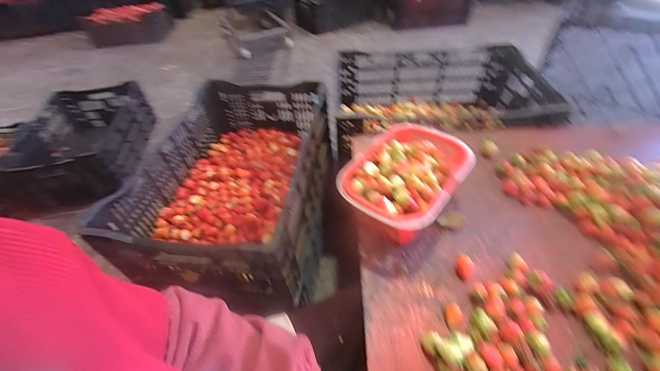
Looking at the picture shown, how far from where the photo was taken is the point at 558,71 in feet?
3.175

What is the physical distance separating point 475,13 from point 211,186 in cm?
203.5

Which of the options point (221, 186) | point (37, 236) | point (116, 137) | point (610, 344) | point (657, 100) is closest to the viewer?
point (37, 236)

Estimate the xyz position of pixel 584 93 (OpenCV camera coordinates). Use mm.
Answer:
(816, -297, 960)

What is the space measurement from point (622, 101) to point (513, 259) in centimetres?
82.6

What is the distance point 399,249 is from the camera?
522 mm

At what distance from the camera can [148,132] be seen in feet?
4.753

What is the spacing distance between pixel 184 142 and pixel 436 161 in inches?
24.97

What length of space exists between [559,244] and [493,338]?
22.8cm

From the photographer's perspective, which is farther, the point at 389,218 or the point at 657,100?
the point at 657,100

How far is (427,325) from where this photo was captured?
1.427ft

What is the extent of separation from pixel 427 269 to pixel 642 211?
1.190ft

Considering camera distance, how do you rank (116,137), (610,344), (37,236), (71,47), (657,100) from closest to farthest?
1. (37,236)
2. (610,344)
3. (657,100)
4. (116,137)
5. (71,47)

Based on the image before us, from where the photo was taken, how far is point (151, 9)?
215.7 cm

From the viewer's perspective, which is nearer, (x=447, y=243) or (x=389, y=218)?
(x=389, y=218)

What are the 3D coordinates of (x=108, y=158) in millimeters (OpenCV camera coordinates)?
(-807, -97, 1090)

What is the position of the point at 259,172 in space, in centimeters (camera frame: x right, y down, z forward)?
(-18.7, -3.6, 79.1)

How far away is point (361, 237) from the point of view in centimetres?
53.5

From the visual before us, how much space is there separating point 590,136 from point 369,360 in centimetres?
74.5

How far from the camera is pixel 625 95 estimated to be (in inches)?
35.25

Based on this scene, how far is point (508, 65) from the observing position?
0.977 metres

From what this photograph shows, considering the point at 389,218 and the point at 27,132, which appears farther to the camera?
the point at 27,132

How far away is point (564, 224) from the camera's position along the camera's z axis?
0.531 metres
